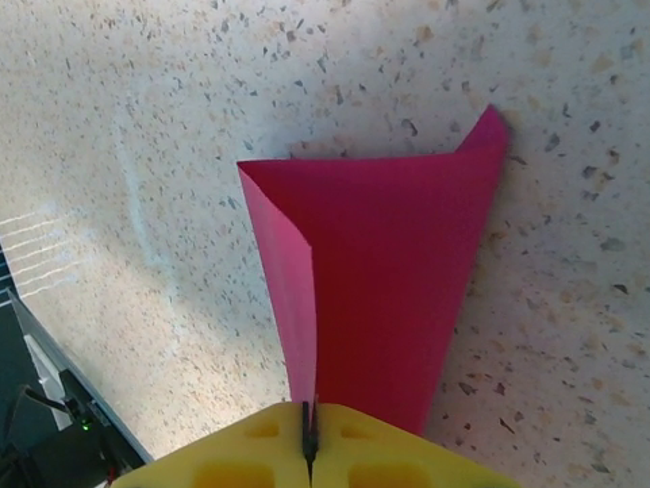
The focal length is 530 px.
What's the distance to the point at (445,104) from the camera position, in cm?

roughly 10.8 cm

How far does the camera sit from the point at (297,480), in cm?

roughly 6.5 cm

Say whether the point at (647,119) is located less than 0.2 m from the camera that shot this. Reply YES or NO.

YES

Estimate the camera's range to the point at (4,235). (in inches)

roughly 22.3 in

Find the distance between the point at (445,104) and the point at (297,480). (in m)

roughly 0.077 m

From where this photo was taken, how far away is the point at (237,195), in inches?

roughly 7.0 in

